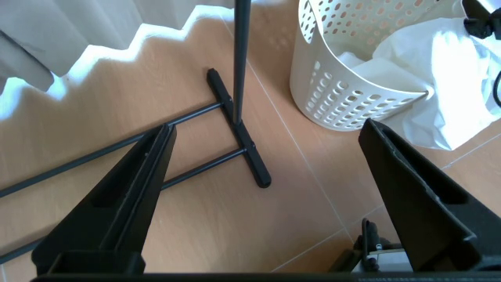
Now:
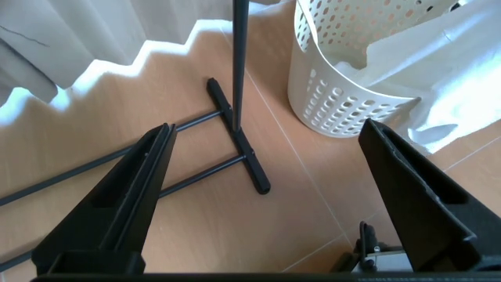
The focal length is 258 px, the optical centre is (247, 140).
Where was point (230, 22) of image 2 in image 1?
[231, 9]
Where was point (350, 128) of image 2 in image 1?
[353, 121]
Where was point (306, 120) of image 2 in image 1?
[308, 113]
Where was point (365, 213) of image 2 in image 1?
[367, 208]
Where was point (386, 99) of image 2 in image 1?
[392, 94]
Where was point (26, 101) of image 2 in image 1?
[21, 91]
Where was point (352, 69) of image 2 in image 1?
[357, 60]
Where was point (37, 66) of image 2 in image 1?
[31, 54]
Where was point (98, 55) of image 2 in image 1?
[92, 40]
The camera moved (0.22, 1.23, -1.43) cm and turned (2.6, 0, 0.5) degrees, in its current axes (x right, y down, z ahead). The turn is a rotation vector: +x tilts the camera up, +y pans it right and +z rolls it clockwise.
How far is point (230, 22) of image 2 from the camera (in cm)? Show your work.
In image 1: (231, 9)
Lens distortion: small
Corrected for the turn = (231, 9) rotated by (-2.6, 0, -0.5) degrees = (230, 24)
Parallax in y = 24 − 22 = 2 px, too small to triangulate
Estimated depth ≈ 95.8 cm
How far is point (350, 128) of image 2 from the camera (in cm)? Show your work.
In image 1: (353, 121)
Lens distortion: small
Corrected for the turn = (353, 121) rotated by (-2.6, 0, -0.5) degrees = (353, 132)
Parallax in y = 132 − 128 = 4 px, too small to triangulate
Estimated depth ≈ 69.3 cm
